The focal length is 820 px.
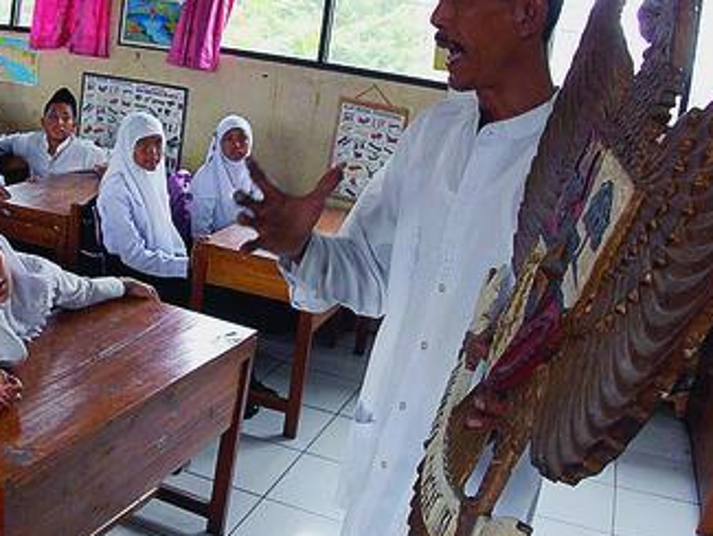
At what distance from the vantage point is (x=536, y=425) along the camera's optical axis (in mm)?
569

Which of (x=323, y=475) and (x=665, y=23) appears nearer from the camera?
(x=665, y=23)

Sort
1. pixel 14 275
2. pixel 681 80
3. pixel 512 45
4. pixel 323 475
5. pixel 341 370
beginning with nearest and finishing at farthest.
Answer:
1. pixel 681 80
2. pixel 512 45
3. pixel 14 275
4. pixel 323 475
5. pixel 341 370

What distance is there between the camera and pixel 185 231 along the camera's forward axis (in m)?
4.41

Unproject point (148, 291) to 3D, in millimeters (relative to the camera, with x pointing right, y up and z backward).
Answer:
(-699, -78, -2684)

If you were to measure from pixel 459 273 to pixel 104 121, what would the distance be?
491cm

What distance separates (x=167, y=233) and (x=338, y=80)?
5.23ft

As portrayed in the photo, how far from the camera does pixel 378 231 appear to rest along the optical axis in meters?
1.33

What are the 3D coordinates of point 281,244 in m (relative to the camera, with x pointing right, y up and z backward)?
(-0.10, 0.03, -1.11)

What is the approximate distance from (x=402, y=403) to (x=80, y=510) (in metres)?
1.14

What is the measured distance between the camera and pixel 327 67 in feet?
16.2

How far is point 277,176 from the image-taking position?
16.9 feet

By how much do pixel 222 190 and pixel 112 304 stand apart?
6.53 feet

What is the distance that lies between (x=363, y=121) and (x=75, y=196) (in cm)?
178

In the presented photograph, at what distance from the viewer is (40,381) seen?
78.8 inches

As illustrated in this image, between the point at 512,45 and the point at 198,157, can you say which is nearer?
the point at 512,45

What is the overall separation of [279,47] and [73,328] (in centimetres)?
316

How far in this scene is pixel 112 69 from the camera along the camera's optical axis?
543 cm

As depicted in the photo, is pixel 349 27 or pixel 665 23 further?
pixel 349 27

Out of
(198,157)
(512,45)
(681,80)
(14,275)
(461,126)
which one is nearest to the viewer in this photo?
(681,80)

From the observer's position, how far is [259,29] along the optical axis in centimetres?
510

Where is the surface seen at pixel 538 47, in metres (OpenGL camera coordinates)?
(0.22, 0.27, -1.04)

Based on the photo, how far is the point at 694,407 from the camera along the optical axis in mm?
4224
